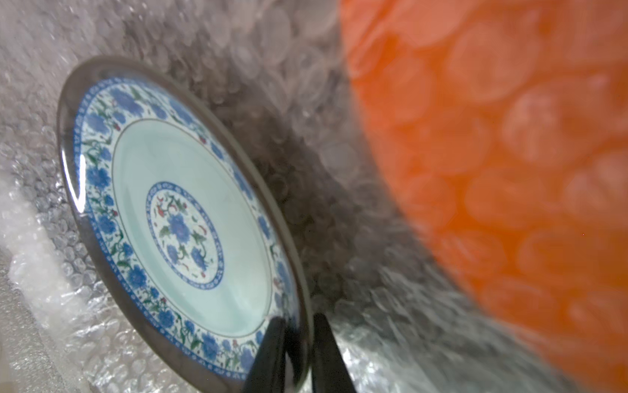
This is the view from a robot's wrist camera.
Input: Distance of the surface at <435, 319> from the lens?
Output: 3.1 inches
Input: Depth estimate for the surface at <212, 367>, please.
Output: 5.4 inches
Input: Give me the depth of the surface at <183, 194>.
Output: 4.3 inches
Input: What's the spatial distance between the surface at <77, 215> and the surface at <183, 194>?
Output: 3.3 inches
